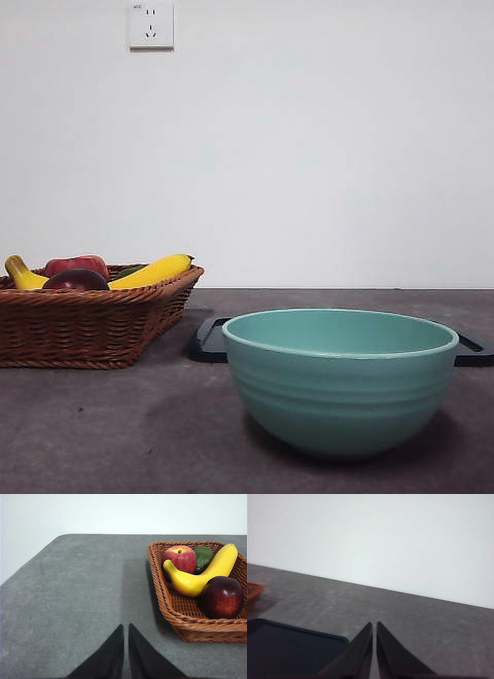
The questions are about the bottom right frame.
[request] What distance separates the dark tray @ (289, 648) from the camera (centimeters)? Just the number.
[reply] 38.6
[request] What distance separates point (348, 648) from the camera (centimeters)? Just the number.
[reply] 8.6
[request] What distance separates point (328, 585) from the camera (centimeters)? Just the number.
[reply] 72.0
[request] What distance separates point (474, 664) from the camera (centimeters)? Just the number.
[reply] 41.7
[request] What distance separates point (403, 625) from the camera (centimeters)? Just the number.
[reply] 52.9
[request] What distance separates point (455, 671) from the camera (centimeters)? Just the number.
[reply] 39.1
[request] What's the depth to point (408, 589) (centimeters)? Just the number.
[reply] 73.8
[request] How far does the camera sit from point (272, 585) (centimeters)? Just the number.
[reply] 65.5
